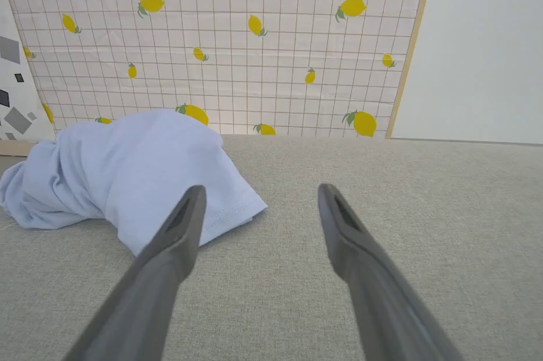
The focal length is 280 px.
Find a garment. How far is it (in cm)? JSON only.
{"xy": [115, 171], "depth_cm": 26.8}
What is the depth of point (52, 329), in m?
0.202
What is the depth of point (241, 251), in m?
0.261
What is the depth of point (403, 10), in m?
0.806
